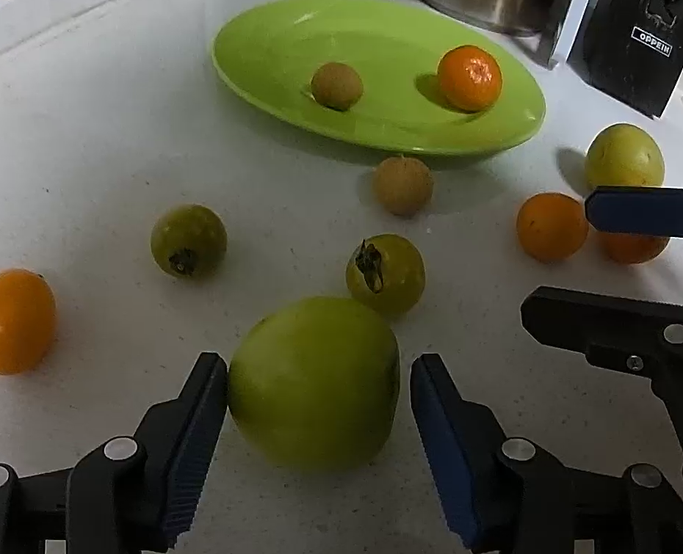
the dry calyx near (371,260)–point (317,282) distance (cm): 3.0
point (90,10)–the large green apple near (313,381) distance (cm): 42.1
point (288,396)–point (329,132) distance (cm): 13.9
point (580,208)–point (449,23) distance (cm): 22.7
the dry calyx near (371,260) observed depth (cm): 15.3
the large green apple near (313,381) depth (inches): 4.0
